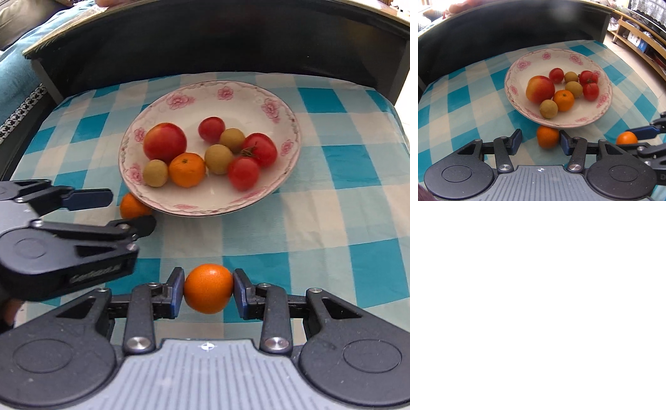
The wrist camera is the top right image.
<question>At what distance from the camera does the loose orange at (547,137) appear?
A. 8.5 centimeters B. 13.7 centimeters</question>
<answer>B.</answer>
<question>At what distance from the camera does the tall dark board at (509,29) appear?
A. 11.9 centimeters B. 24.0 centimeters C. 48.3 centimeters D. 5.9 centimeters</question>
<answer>B.</answer>
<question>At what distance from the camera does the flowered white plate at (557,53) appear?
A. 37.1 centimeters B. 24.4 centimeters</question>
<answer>B.</answer>
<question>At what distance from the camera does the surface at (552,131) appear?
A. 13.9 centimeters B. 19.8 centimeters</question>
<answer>A.</answer>
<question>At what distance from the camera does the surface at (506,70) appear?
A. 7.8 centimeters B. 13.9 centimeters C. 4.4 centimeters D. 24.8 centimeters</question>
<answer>D.</answer>
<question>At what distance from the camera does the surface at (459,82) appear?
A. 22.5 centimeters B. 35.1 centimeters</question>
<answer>A.</answer>
